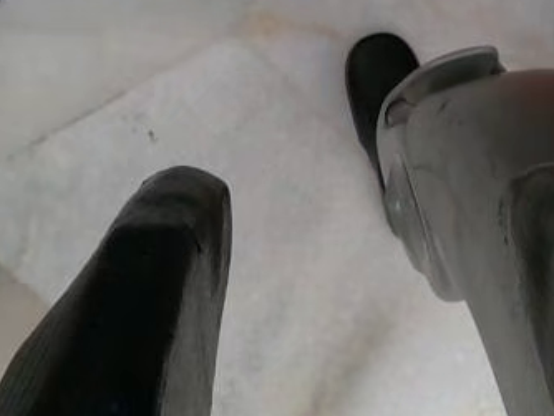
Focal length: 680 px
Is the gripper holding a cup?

No, no cup

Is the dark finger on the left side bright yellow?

No, the finger on the left is black.

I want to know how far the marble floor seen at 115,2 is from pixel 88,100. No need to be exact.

The straight-line distance between the marble floor seen at 115,2 and pixel 88,100 is 9 centimeters.

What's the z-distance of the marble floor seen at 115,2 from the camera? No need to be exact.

The estimated depth of the marble floor seen at 115,2 from the camera is 61 centimeters.

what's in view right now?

Black gripper finger, grey robot part with a black tip, pale stone-look floor

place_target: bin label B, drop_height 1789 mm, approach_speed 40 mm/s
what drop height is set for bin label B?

The drop height is 1789 mm.

